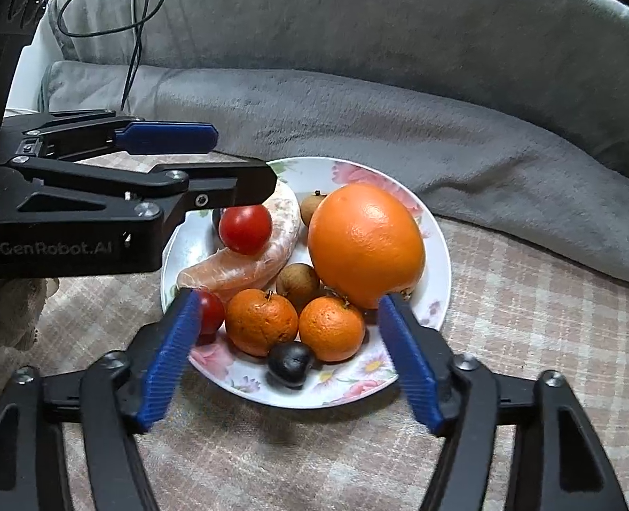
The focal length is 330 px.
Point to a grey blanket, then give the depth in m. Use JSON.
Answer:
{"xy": [445, 61], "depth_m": 0.204}

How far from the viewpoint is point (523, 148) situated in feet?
0.660

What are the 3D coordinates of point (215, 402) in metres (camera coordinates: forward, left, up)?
(0.181, 0.058, -0.092)

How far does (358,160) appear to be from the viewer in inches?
10.08

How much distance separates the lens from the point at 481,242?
0.239 meters

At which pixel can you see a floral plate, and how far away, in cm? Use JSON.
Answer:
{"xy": [437, 248], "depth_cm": 19.9}

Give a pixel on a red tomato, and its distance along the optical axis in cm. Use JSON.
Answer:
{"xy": [245, 229], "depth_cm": 18.7}

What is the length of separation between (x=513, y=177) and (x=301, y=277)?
175 millimetres

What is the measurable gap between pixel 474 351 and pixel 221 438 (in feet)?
0.540

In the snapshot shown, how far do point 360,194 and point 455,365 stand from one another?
0.120 metres

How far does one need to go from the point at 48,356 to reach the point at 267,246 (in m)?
0.197

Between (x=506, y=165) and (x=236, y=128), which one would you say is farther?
(x=236, y=128)

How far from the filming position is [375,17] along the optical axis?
0.645 ft

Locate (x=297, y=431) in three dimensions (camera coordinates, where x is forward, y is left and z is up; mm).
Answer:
(172, 8, -103)

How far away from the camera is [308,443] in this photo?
0.168 m

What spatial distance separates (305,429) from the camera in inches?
6.81

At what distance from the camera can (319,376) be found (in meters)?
0.167

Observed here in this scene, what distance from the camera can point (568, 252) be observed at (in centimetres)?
21.1

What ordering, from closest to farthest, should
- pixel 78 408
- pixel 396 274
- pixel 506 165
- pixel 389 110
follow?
pixel 78 408 < pixel 396 274 < pixel 506 165 < pixel 389 110
